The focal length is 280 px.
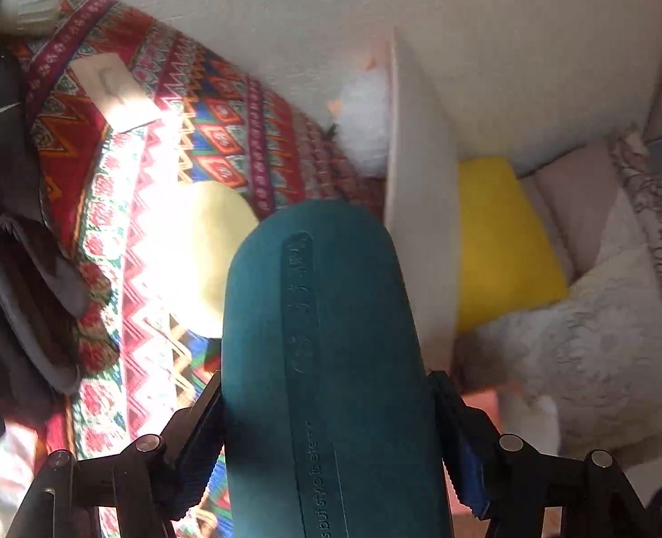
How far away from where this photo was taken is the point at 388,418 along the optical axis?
0.069 m

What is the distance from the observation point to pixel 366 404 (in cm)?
7.2

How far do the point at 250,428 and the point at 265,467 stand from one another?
1.3 centimetres

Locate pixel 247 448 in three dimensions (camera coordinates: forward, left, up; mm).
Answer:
(72, 26, -54)

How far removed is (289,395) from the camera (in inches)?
3.01

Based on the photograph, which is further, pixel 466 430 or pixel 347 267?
pixel 347 267

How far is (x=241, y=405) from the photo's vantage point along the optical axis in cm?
7.9

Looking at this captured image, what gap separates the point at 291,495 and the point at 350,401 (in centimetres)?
3.3

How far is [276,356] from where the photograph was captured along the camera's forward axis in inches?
3.28

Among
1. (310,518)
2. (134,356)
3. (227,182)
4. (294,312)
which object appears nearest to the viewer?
(310,518)

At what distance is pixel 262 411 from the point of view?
0.075 m

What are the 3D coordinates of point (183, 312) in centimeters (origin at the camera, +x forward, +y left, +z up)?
(16.7, 9.7, -2.8)

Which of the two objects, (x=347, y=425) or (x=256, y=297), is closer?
(x=347, y=425)

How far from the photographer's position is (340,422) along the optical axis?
0.227ft

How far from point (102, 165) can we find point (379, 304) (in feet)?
0.653

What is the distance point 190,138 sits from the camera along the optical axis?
21.5cm

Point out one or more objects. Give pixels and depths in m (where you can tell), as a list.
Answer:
- patterned tablecloth [123,234]
- long teal case [331,364]: 0.079 m
